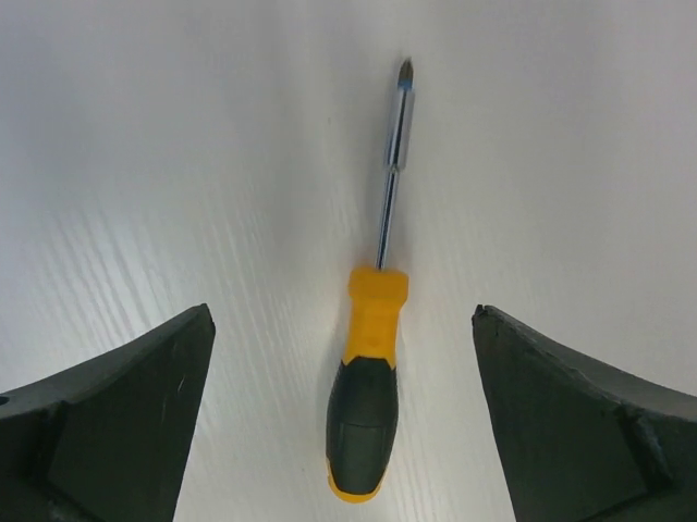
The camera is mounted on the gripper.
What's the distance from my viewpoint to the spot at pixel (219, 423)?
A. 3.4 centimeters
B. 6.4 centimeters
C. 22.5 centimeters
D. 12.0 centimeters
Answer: C. 22.5 centimeters
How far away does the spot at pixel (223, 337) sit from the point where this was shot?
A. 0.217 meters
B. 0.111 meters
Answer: A. 0.217 meters
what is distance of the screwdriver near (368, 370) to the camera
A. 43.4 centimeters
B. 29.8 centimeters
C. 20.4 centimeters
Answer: C. 20.4 centimeters
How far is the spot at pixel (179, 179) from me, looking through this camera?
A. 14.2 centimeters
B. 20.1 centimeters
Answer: B. 20.1 centimeters
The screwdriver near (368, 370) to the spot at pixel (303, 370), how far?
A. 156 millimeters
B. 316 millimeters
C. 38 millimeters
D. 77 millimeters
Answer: C. 38 millimeters
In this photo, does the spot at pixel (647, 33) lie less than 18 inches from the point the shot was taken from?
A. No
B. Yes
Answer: B. Yes
